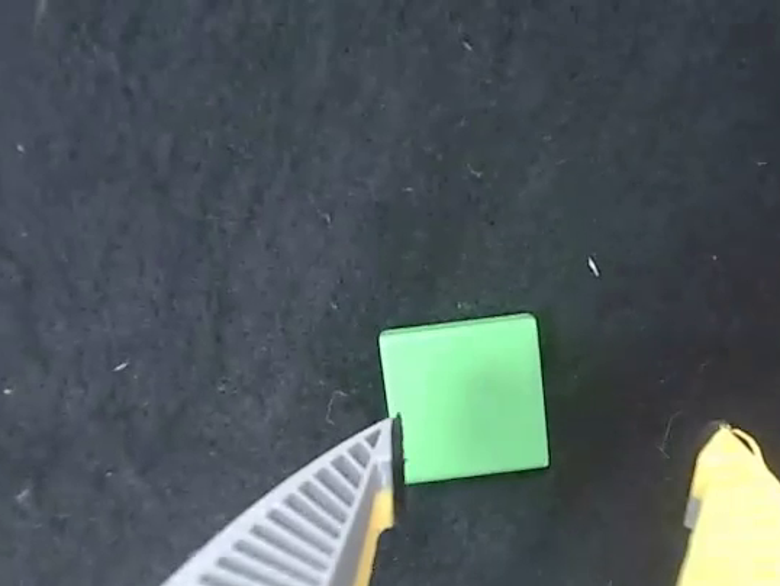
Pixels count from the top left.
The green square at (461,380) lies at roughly 14.6 cm from the camera.
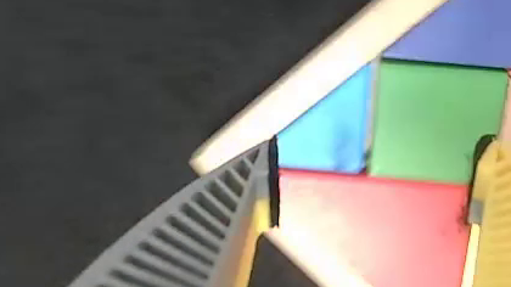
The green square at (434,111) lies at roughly 15.5 cm from the camera.
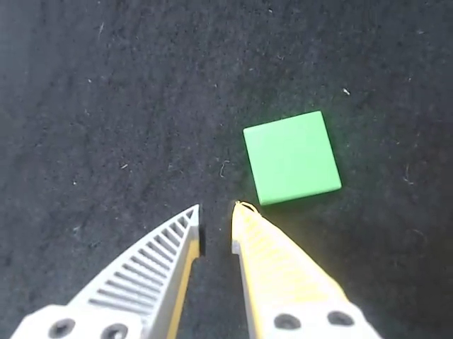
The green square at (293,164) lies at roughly 13.8 cm from the camera.
